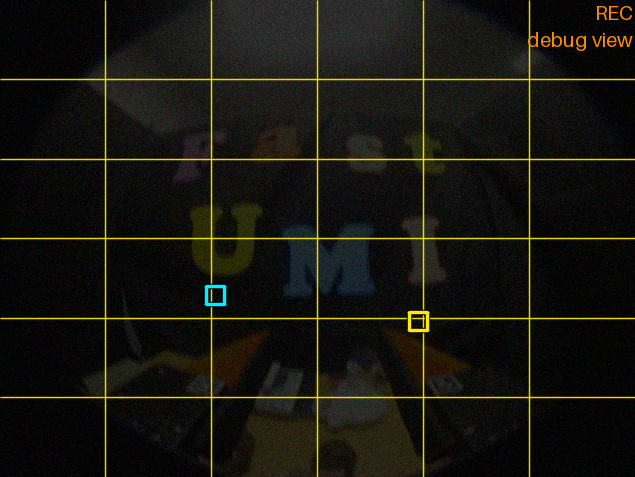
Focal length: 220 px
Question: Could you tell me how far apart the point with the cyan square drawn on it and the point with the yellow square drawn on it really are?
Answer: 0.815 metres

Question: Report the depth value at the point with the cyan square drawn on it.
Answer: 0.781 metres

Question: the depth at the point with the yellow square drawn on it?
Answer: 0.717 metres

